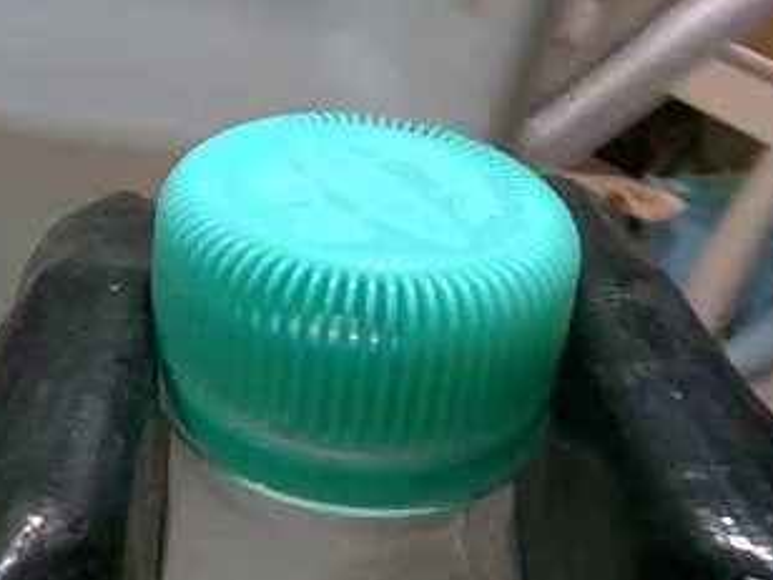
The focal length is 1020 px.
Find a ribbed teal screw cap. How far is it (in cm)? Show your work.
Location: (367, 277)
Edges: (154, 281), (561, 343)
Size in the image = √((561 - 154)² + (343 - 281)²) = 412 px
Actual size ≈ 2.8 cm
Distance from the camera = focal length × actual size / size in the image = 1020 × 2.8 / 412 = 6.9 cm
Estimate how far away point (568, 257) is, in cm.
7.1
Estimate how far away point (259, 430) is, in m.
0.067
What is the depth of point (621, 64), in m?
0.388
